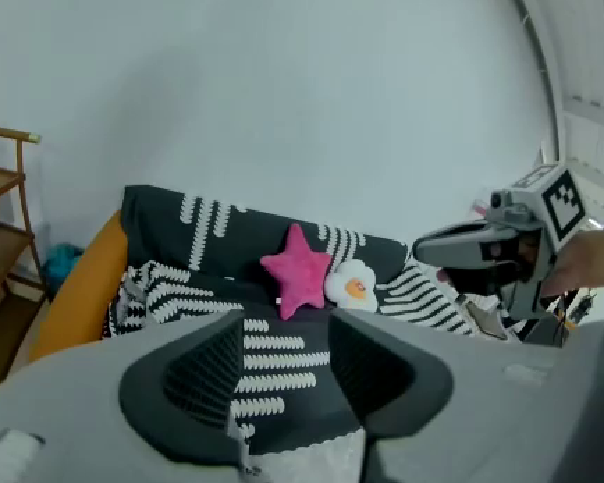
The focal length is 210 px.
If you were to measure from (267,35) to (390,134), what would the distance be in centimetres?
67.4

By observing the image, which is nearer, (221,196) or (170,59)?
(170,59)

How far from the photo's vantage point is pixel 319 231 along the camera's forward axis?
1012 millimetres

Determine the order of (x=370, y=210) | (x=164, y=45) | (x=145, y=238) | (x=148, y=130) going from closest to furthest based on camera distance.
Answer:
(x=164, y=45) < (x=148, y=130) < (x=145, y=238) < (x=370, y=210)

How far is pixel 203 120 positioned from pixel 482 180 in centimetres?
196.2

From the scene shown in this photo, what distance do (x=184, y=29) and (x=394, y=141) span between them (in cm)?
97.1

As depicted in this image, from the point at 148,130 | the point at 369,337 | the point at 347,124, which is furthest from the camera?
the point at 347,124

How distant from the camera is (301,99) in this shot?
2.158ft

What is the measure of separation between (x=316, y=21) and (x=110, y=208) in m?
1.046

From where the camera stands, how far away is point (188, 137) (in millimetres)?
608

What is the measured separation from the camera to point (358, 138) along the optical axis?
824 millimetres

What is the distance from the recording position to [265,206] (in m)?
0.869

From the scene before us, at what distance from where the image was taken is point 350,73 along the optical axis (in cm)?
64.5

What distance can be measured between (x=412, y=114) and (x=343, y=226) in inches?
26.16

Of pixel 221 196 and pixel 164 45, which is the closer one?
pixel 164 45

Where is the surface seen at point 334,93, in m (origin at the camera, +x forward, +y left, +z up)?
(0.679, -0.131, 0.560)

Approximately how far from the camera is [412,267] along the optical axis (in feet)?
4.543

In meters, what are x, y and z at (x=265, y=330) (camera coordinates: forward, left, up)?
(0.732, 0.128, -0.319)

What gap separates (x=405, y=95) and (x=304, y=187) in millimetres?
646

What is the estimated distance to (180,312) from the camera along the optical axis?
63.6 centimetres

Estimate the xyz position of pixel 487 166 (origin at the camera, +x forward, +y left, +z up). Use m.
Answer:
(1.306, -1.503, 0.541)

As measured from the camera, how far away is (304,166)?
2.693 feet

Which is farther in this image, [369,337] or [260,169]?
[260,169]
